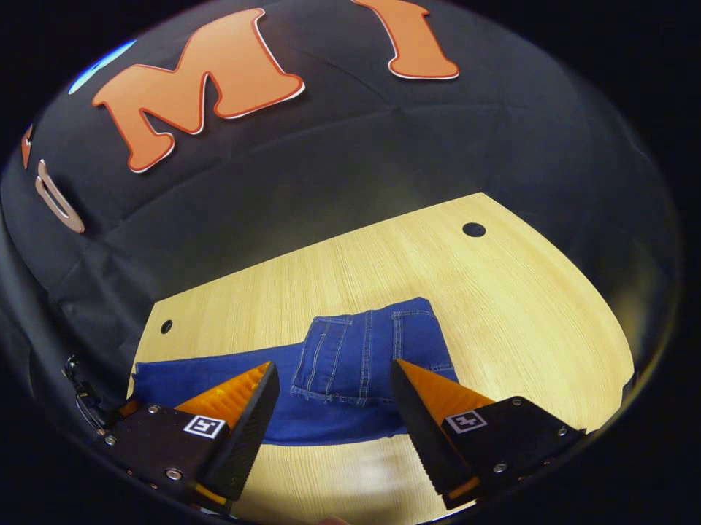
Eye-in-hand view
Tell me the distance between the camera and point (271, 249). Report lengths in cm. Round it. Reply in plain English.
Maybe 55 cm.

Tell me the distance between the camera and point (320, 105). Report lengths in cm. Round it. Reply in plain English.
Maybe 31 cm.

Tell me the distance between the camera and point (187, 268). Report lengths in cm. Round it. Reply in plain English.
Maybe 52 cm.

Tell me the distance between the camera and point (426, 219). Report lengths in cm. Round it. Reply in plain English.
Maybe 55 cm.

